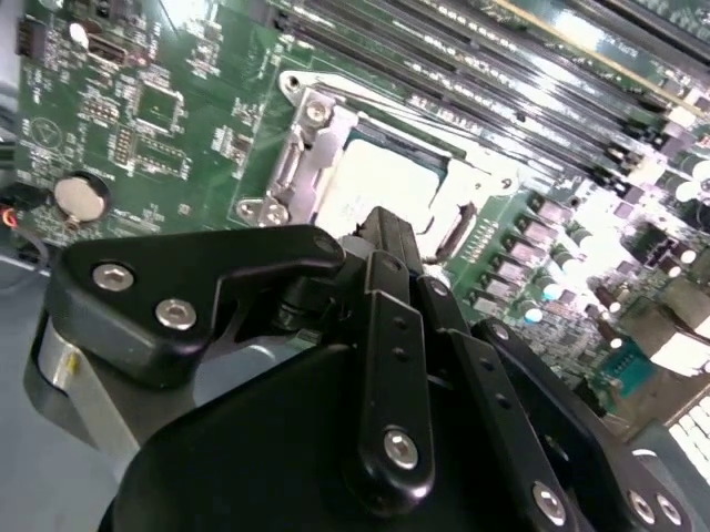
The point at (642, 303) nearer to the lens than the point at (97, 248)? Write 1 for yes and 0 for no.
0

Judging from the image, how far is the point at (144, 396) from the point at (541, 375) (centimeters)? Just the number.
9.2

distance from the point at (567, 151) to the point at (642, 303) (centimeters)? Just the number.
9.0

